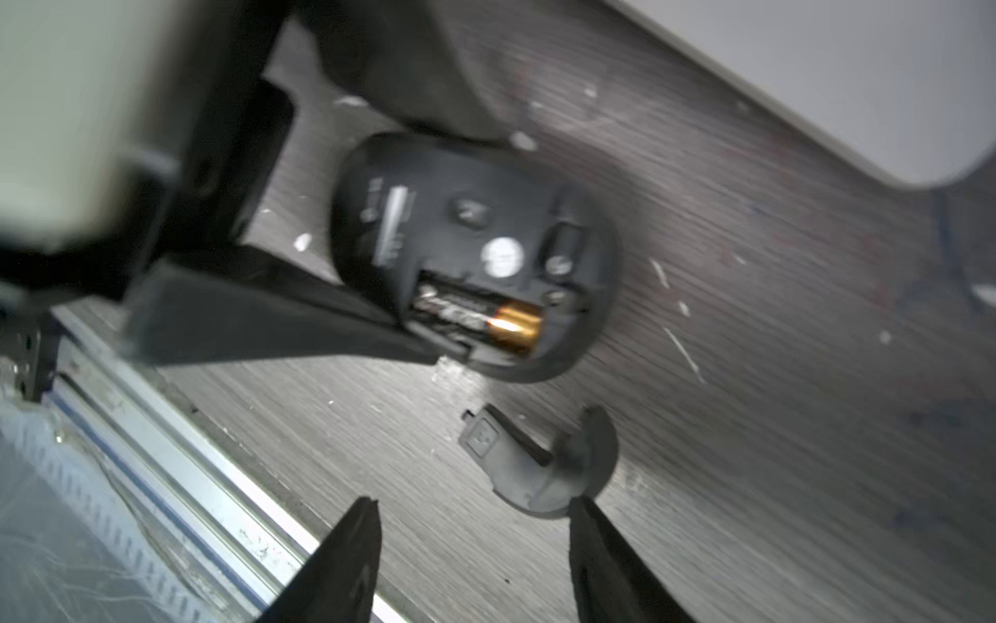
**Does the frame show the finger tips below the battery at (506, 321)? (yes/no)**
Yes.

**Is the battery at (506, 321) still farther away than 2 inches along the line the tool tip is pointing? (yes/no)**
No.

